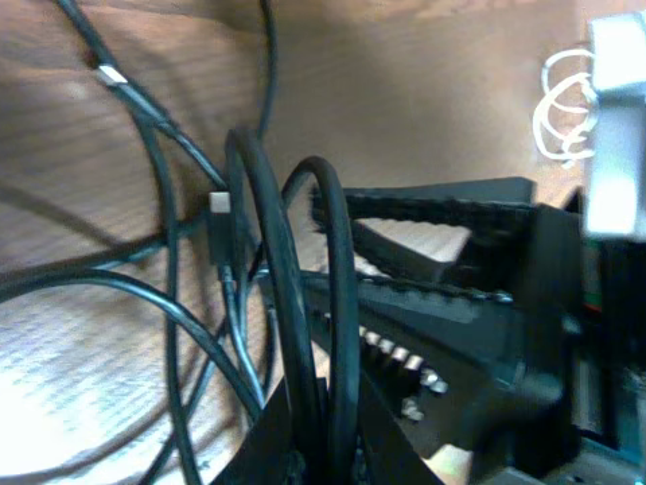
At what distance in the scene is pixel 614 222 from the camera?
3.42 inches

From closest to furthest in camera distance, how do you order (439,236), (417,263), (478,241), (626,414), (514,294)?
(626,414)
(514,294)
(478,241)
(417,263)
(439,236)

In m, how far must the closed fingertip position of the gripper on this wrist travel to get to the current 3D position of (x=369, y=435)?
0.03

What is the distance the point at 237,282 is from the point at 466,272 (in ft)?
0.29

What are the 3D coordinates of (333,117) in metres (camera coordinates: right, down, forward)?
(0.005, -0.068, 0.240)

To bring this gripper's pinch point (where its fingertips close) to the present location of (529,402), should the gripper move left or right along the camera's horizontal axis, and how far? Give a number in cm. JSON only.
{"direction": "right", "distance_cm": 4.7}

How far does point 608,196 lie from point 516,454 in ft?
0.20

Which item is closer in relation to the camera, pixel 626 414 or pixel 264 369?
pixel 626 414

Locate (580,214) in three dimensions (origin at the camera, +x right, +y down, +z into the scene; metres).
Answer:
(0.081, -0.009, 0.136)

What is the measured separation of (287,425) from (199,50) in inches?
6.25

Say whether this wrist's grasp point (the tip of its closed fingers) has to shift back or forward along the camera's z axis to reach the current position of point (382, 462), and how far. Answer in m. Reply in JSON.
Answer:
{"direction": "back", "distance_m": 0.036}

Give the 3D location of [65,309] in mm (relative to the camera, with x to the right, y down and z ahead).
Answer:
(-83, 22, 141)

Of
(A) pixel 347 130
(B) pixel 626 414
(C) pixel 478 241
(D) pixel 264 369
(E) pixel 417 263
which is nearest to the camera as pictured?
(B) pixel 626 414

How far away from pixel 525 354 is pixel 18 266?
14.3cm

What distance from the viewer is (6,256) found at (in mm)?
129

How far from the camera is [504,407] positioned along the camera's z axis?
3.89 inches

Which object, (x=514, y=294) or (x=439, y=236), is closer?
(x=514, y=294)

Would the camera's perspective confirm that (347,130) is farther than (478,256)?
Yes

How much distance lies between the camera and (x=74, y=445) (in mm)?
142

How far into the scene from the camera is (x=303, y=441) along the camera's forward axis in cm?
7.0

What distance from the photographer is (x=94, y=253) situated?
147 mm

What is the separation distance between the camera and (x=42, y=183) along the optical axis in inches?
5.35

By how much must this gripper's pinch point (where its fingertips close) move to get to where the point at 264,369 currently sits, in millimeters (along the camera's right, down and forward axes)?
(-27, 25, 107)

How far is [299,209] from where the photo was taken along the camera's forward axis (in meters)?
0.21

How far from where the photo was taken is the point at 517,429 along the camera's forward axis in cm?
10.2

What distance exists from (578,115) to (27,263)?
0.65 meters

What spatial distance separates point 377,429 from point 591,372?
0.214 feet
